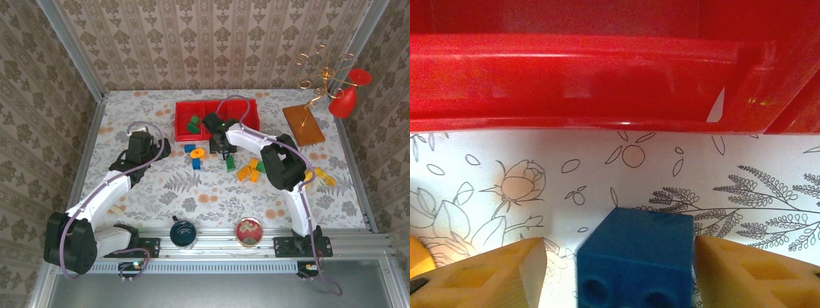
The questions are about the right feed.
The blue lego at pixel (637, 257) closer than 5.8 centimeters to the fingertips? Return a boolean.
True

